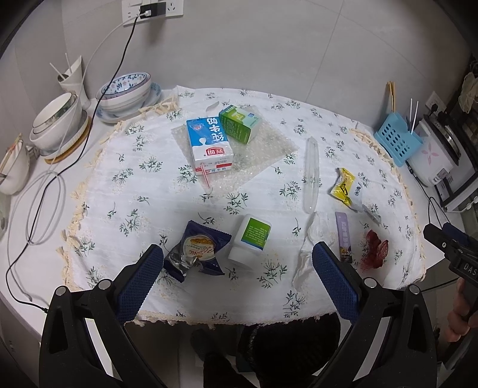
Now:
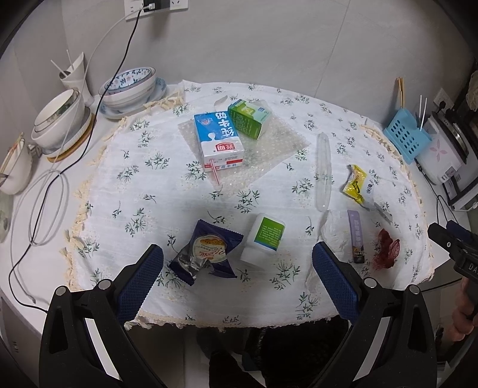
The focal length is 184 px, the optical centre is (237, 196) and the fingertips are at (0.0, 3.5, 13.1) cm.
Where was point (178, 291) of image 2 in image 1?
[169, 288]
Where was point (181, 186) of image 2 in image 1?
[173, 189]
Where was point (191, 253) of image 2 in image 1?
[182, 252]
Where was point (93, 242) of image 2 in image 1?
[88, 241]
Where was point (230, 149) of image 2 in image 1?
[219, 153]
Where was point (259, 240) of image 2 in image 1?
[246, 239]
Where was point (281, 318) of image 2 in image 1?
[269, 316]
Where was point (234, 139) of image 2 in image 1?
[224, 144]
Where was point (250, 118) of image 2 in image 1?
[240, 124]
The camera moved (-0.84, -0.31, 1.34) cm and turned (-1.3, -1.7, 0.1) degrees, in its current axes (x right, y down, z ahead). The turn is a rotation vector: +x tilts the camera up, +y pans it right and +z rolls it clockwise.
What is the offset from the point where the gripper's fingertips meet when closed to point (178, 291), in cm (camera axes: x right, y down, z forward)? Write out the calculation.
Match in image 1: (169, 288)
Lens distortion: too large to triangulate
Depth ~ 21.1 cm
Right of the camera ~ -7.7 cm
Down from the camera ~ 12.5 cm
Offset = (right, down, depth) - fingertips = (-7.7, 12.5, 21.1) - (0.0, 3.5, 13.1) = (-7.7, 9.0, 8.0) cm
Is that point where the fingertips would close? no
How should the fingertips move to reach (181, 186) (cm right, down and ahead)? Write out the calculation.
Match in image 1: (173, 189)
Lens distortion: small
Without the rotation = (173, 189) rotated by (1.3, 1.7, -0.1) degrees = (179, 185)
Parallax in x = 179 - 181 = -2 px, too small to triangulate
Depth ~ 29.0 cm
Right of the camera ~ -9.1 cm
Down from the camera ~ -1.6 cm
Offset = (right, down, depth) - fingertips = (-9.1, -1.6, 29.0) - (0.0, 3.5, 13.1) = (-9.1, -5.1, 15.9) cm
Is that point where the fingertips would close? no
